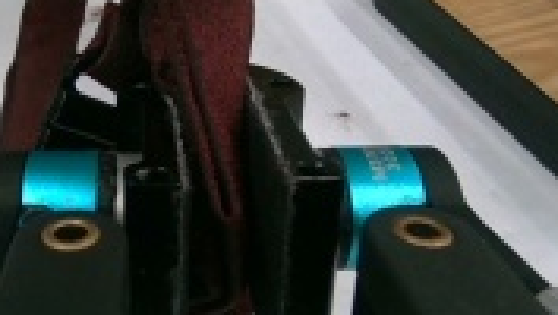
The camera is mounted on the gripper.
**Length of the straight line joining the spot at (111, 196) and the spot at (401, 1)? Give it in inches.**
Best guess: 13.1 inches.

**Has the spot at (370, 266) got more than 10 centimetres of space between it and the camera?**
No

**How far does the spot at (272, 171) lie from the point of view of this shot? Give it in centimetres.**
The depth is 8.4 centimetres.

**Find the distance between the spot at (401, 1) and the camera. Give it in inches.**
About 15.3 inches from the camera.

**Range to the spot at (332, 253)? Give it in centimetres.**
Close to 8.2 centimetres.

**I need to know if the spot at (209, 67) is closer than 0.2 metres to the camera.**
Yes

